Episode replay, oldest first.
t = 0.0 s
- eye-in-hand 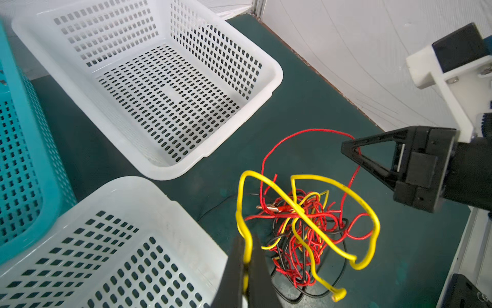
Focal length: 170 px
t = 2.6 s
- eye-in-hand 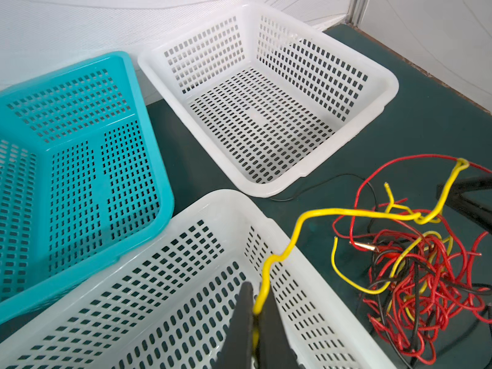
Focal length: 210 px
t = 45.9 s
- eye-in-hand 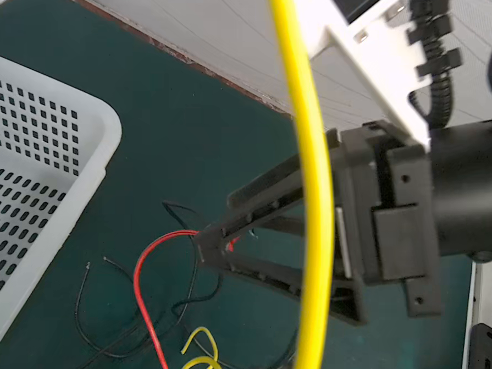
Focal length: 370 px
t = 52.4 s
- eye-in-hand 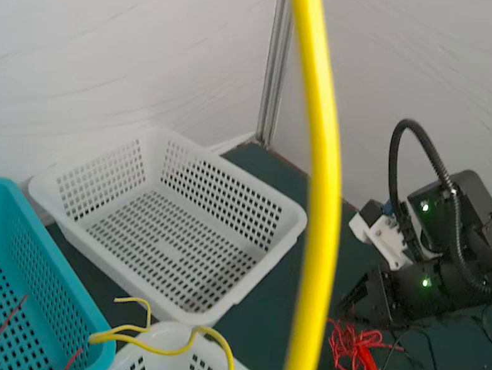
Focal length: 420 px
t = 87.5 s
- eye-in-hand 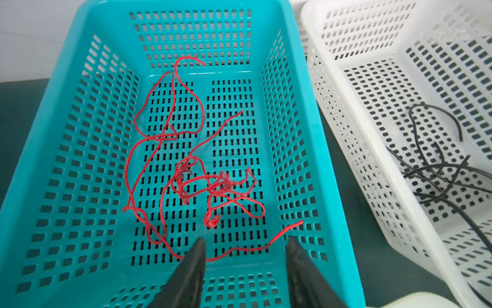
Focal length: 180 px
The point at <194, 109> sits 28.6 cm from the camera.
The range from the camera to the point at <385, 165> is 16.3 cm.
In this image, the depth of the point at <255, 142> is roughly 27.6 cm.
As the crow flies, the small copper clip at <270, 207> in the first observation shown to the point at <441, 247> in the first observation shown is 32.8 cm.
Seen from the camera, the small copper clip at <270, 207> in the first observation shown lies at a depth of 27.5 cm.
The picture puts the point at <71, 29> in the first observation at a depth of 29.7 cm.
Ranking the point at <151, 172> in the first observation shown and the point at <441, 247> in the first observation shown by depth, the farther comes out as the point at <441, 247> in the first observation shown.
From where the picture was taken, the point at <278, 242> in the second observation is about 19.1 cm away.
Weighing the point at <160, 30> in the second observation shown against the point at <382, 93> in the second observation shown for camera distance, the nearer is the point at <382, 93> in the second observation shown.
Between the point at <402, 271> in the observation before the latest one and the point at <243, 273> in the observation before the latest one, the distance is 26.2 cm.
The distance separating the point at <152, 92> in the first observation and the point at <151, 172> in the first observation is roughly 22.5 cm.
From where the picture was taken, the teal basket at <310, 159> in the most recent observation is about 16.7 cm away.
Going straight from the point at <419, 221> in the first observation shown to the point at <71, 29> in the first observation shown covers 71.4 cm.
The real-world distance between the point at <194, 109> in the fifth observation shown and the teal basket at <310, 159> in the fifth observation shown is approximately 20.0 cm.
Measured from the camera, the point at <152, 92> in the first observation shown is 35.1 cm away.
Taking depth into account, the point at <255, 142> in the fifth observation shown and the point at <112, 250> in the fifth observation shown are 21.8 cm apart.
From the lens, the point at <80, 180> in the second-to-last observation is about 67.0 cm away.
